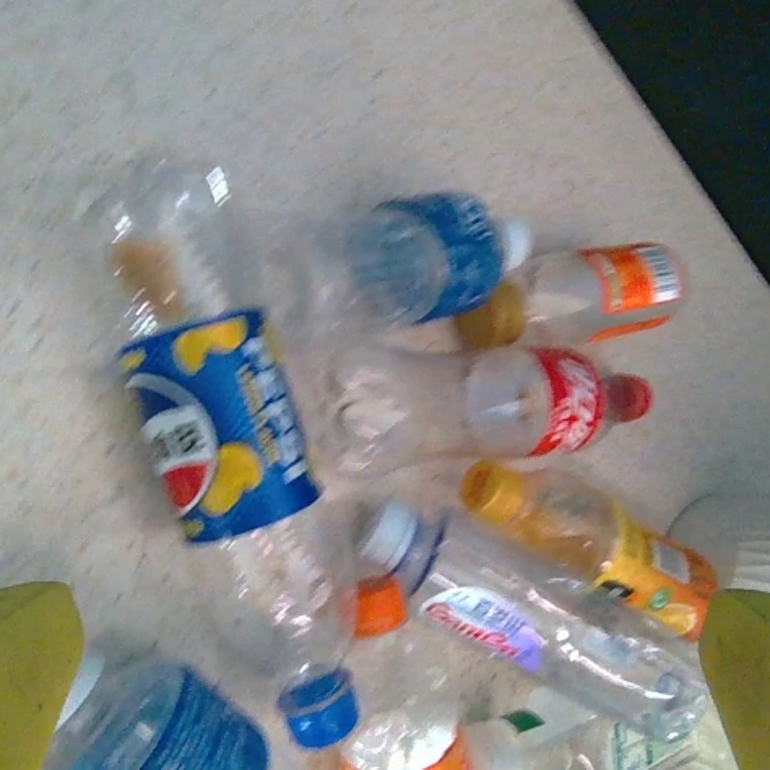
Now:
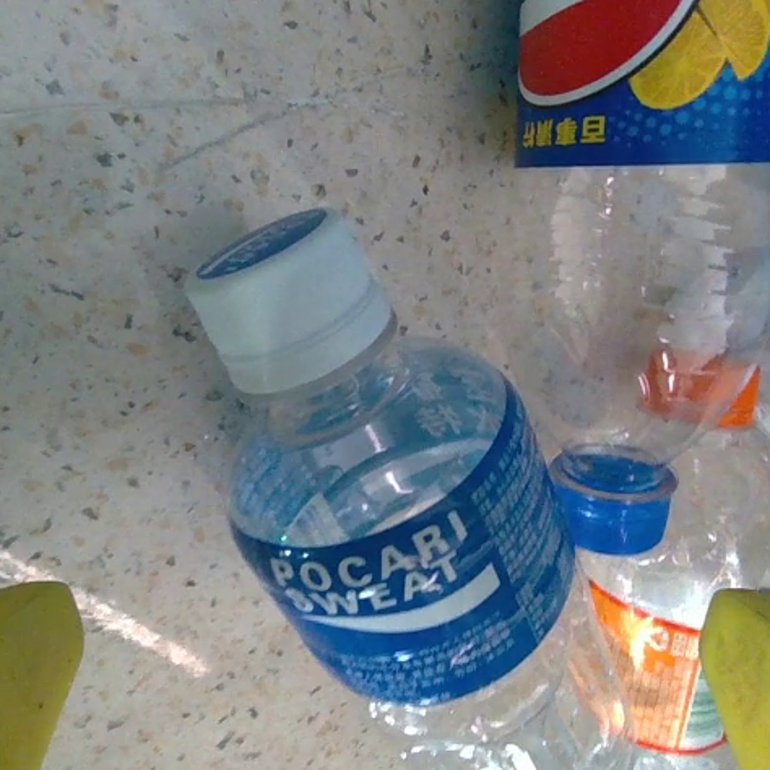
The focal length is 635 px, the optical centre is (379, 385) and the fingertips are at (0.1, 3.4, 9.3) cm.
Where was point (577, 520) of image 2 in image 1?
[300, 729]
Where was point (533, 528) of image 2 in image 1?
[211, 763]
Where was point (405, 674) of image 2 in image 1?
out of view
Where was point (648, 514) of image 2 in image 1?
[340, 707]
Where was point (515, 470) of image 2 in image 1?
[186, 735]
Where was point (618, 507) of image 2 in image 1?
[320, 712]
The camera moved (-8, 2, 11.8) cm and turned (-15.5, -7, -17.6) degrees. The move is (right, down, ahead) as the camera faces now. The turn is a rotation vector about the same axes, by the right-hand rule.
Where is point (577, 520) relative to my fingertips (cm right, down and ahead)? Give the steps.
In image 1: (300, 729)
Lens distortion: small
With the camera's turn undone = (300, 729) rotated by (15.5, 7, 17.6) degrees = (316, 507)
Parallax in x = 316 - 577 = -261 px
Pixels from centre = 316 - 379 = -63 px
Depth = (focal length · move right - pixels from centre · move ahead) / parallax = (635 · (-8) - (-63) · 11.8) / (-261) = (-5080 - (-743.4)) / (-261) = -4336.6 / (-261) = 16.6 cm
Right of the camera = (x - centre x) · depth / focal length = (577 - 379) · 16.6 / 635 = 5.2 cm
Down from the camera = (y - centre y) · depth / focal length = (520 - 385) · 16.6 / 635 = 3.5 cm
Offset = (right, down, depth) - fingertips = (5.2, 3.5, 16.6) - (0.1, 3.4, 9.3) = (5.1, 0.1, 7.3) cm
If I closed now, would that point be between the fingertips? no
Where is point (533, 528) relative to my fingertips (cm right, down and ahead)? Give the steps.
In image 1: (211, 763)
Lens distortion: small
With the camera's turn undone = (211, 763) rotated by (15.5, 7, 17.6) degrees = (236, 507)
Parallax in x = 236 - 533 = -297 px
Pixels from centre = 236 - 379 = -143 px
Depth = (focal length · move right - pixels from centre · move ahead) / parallax = (635 · (-8) - (-143) · 11.8) / (-297) = (-5080 - (-1687.4)) / (-297) = -3392.6 / (-297) = 11.4 cm
Right of the camera = (x - centre x) · depth / focal length = (533 - 379) · 11.4 / 635 = 2.8 cm
Down from the camera = (y - centre y) · depth / focal length = (528 - 385) · 11.4 / 635 = 2.6 cm
Offset = (right, down, depth) - fingertips = (2.8, 2.6, 11.4) - (0.1, 3.4, 9.3) = (2.7, -0.8, 2.1) cm
If I closed now, would that point be between the fingertips? no
